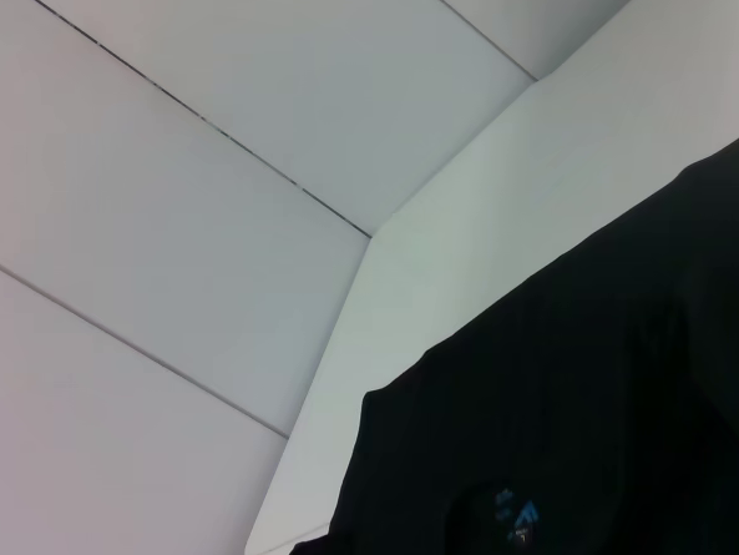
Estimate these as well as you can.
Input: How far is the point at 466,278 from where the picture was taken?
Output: That's 79.5 cm.
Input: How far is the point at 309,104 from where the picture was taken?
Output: That's 109.4 cm.
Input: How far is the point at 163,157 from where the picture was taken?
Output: That's 109.3 cm.
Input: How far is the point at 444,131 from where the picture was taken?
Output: That's 108.5 cm.
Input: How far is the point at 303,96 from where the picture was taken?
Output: That's 108.8 cm.
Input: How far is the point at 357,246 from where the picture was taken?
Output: That's 122.6 cm.
